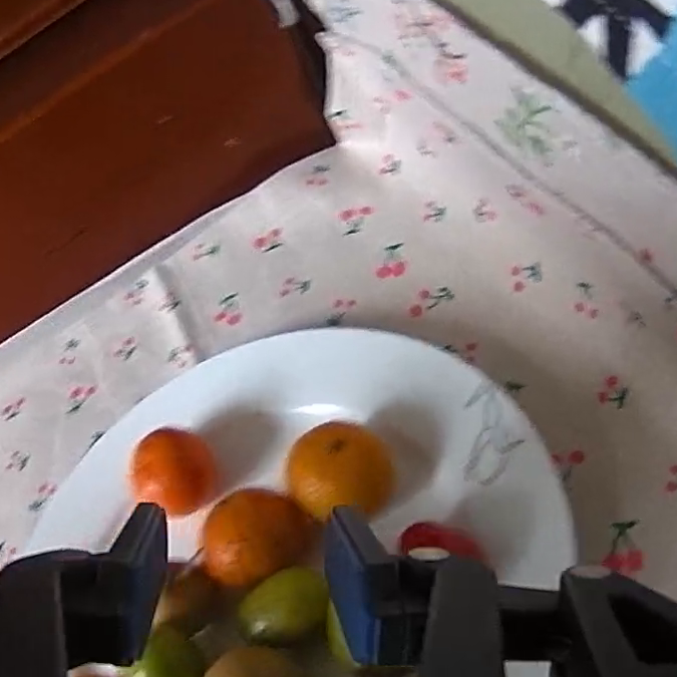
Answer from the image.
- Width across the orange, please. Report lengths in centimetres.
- 3.5 cm
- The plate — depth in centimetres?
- 24.0 cm
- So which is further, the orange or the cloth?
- The orange
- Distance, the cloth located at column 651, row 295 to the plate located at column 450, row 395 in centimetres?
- 7.6 cm
